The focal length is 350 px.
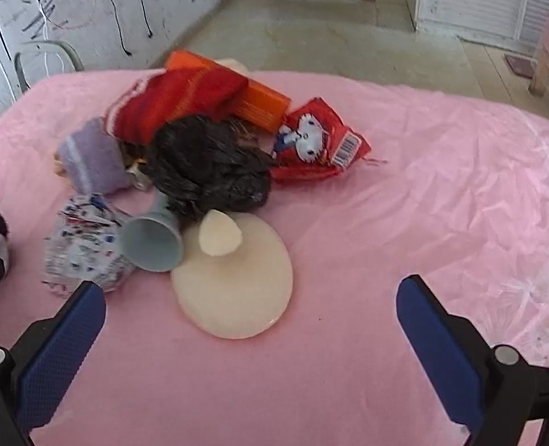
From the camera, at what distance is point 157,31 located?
1.660m

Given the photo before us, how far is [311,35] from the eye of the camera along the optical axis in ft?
6.402

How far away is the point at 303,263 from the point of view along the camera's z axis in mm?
181

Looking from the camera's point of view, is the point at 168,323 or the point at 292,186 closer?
the point at 168,323

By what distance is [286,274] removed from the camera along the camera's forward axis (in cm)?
17.6

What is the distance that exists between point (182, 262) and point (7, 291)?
4.90 inches

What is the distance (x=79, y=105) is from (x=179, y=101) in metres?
0.178

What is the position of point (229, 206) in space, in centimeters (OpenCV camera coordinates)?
(-2.3, -0.8, 17.9)

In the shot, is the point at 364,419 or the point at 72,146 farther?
the point at 72,146

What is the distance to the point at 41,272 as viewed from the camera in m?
0.183

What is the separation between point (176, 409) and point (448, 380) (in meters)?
0.116

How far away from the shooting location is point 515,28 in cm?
168.0

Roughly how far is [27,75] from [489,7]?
101.28 inches

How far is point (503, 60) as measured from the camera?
1.712 meters

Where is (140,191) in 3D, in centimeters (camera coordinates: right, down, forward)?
(-8.9, -2.0, 22.1)

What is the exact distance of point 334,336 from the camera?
0.156 m

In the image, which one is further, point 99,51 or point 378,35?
point 378,35

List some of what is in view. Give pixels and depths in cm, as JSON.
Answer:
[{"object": "pink bed", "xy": [446, 195], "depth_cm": 19.8}]
